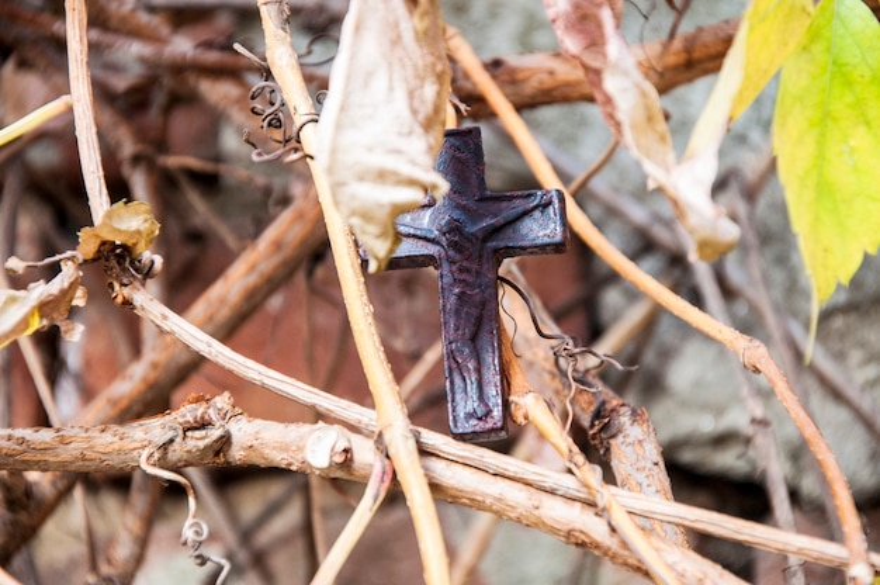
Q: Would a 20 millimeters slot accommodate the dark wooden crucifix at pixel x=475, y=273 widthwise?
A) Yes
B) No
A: B
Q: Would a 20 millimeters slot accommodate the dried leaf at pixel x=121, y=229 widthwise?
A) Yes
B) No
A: A
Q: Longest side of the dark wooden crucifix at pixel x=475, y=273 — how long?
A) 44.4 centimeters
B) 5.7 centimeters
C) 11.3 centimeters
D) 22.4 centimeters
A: B
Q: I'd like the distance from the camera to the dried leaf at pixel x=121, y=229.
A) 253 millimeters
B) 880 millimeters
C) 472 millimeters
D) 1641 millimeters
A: A
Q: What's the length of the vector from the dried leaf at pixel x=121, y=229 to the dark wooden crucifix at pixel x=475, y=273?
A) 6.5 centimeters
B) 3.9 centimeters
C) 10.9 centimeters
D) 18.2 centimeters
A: A
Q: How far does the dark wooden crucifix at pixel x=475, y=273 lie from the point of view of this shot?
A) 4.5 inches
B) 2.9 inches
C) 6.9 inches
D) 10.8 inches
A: D
